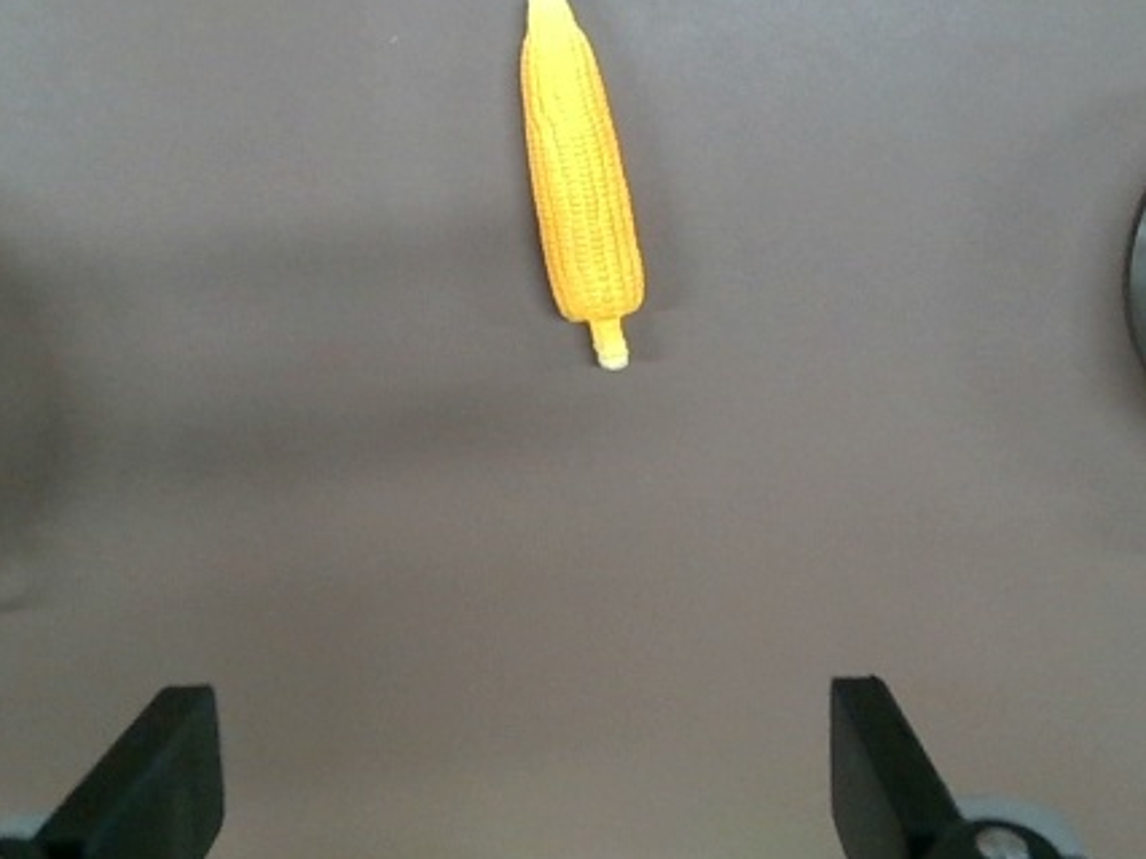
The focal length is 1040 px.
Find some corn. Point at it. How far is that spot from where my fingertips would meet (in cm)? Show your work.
Where the fingertips would meet: at (528, 693), depth ≈ 16.4 cm
Corn: at (594, 259), depth ≈ 53.8 cm
Ahead = object depth − fingertip depth = 53.8 − 16.4 = 37.4 cm
Right of the fingertips ≈ 0.9 cm
Down from the fingertips ≈ -8.9 cm
Total distance = √(ahead² + right² + down²) = √(37.4² + 0.9² + (-8.9)²) = 38.5 cm
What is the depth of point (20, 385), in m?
0.603
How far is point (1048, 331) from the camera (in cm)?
58.7
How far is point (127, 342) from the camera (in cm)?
59.7
